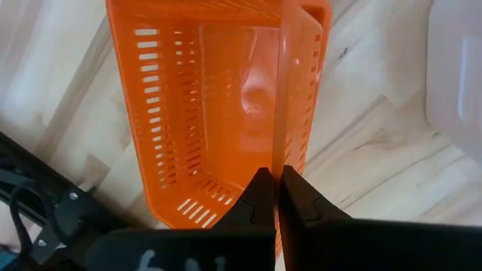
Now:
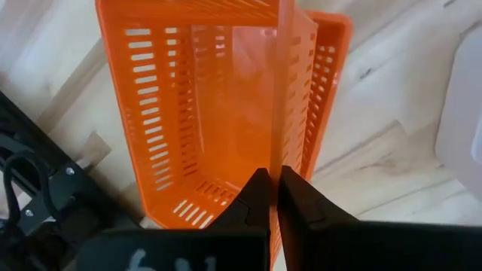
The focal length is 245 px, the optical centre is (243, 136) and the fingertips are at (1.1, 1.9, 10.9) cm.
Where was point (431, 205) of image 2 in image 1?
[433, 175]
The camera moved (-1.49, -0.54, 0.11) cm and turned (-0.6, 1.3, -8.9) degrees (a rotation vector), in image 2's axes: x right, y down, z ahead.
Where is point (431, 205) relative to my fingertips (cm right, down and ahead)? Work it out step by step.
Same point in image 1: (433, 175)
Lens distortion: small
Corrected for the turn = (433, 175) rotated by (0.6, -1.3, 8.9) degrees = (416, 200)
Disparity in x = 416 - 431 = -15 px
Pixels from centre = 416 - 243 = 173 px
Depth = (focal length · move right - pixels from centre · move ahead) / disparity = (245 · (-1.49) - 173 · 0.11) / (-15) = (-365.05 - 19.03) / (-15) = -384.08 / (-15) = 25.6 cm
Right of the camera ≈ 20.0 cm
Down from the camera ≈ 7.4 cm
From the fingertips = (right, down, depth) - fingertips = (20.0, 7.4, 25.6) - (1.1, 1.9, 10.9) = (18.9, 5.5, 14.7) cm
Would the fingertips close on that exact spot? no
